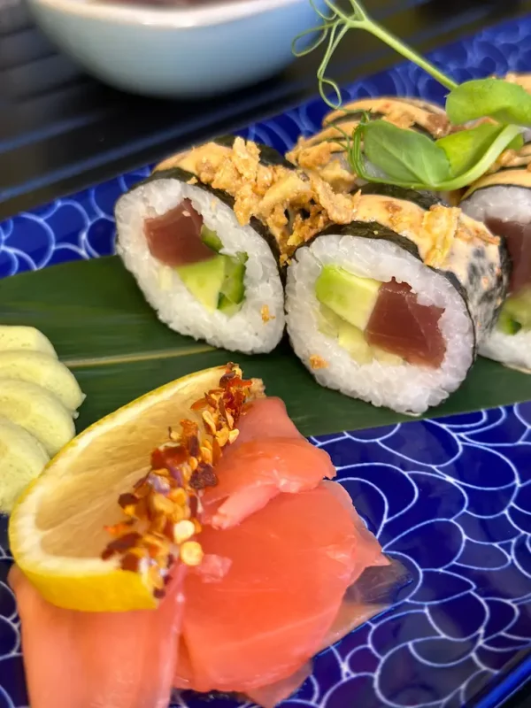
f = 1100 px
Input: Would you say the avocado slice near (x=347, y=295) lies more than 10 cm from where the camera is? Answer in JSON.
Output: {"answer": true}
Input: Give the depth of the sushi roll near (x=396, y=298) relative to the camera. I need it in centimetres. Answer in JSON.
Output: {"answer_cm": 24.2}
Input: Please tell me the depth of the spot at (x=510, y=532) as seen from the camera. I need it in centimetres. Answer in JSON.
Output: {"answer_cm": 23.0}
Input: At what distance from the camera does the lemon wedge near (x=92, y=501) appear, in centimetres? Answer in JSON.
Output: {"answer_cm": 20.7}
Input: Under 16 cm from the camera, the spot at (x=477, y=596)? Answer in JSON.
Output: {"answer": false}
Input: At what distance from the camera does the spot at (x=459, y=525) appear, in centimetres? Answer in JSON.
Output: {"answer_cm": 23.3}
